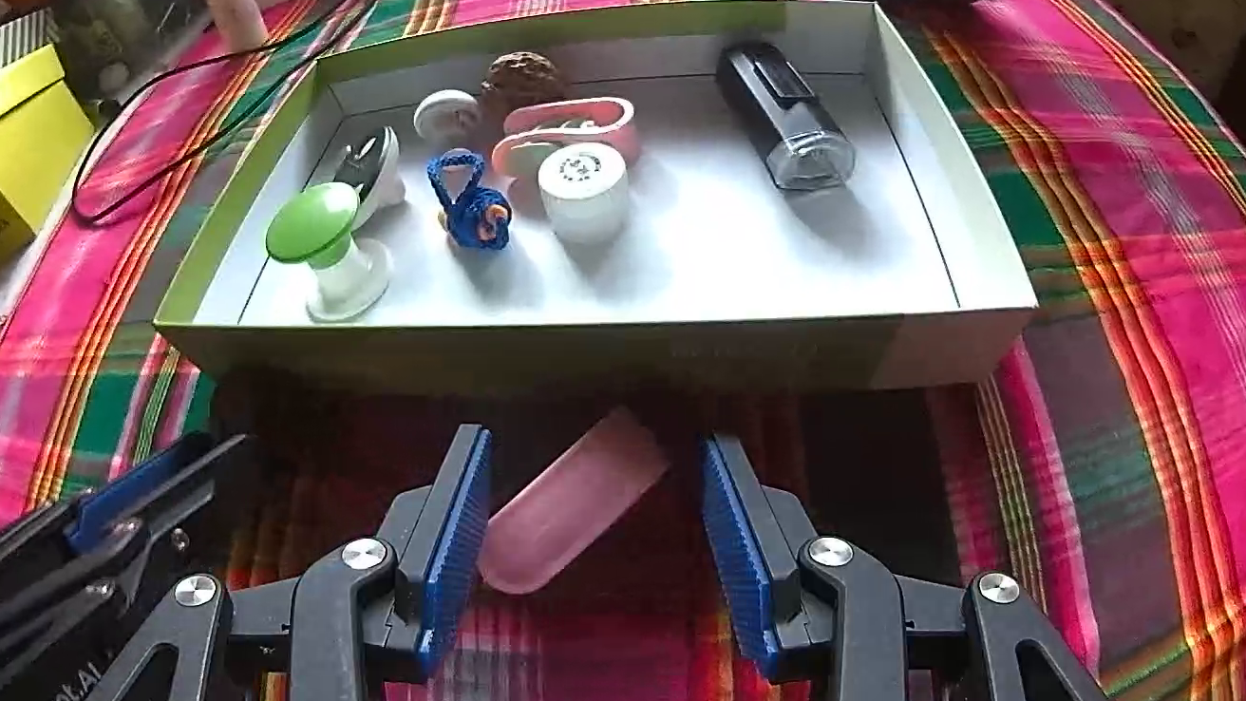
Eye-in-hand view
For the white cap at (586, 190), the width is 2.6 cm.
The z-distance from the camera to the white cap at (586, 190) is 16.8 cm.
